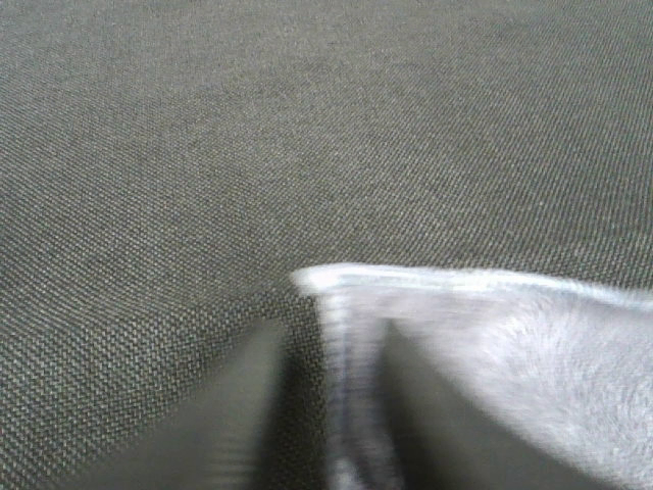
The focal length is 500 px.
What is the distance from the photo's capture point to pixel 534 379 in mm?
132

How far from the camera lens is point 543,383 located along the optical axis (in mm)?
132

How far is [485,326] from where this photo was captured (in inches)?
5.46
